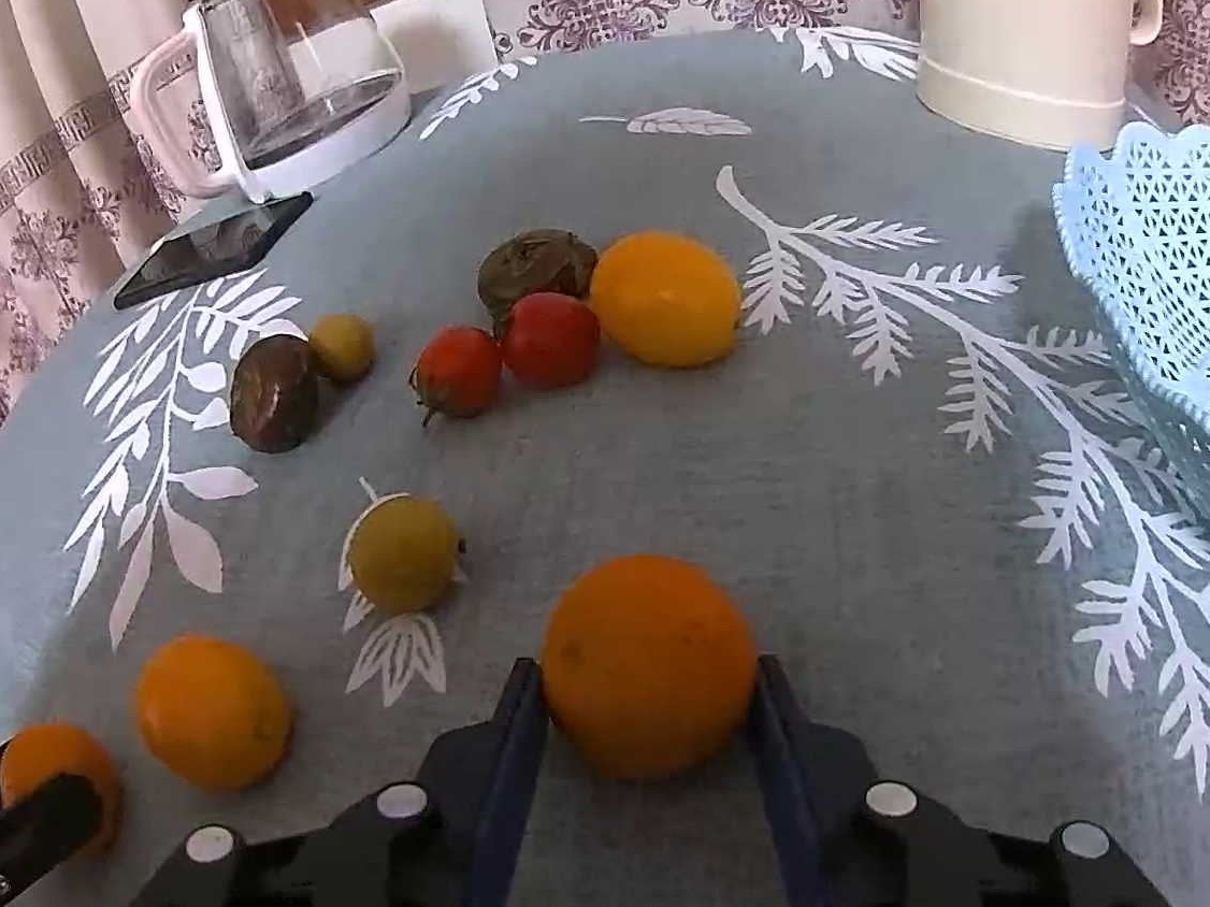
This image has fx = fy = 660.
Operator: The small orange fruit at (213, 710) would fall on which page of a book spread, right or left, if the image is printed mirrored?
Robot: right
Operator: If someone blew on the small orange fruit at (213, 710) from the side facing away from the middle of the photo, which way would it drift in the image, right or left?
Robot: right
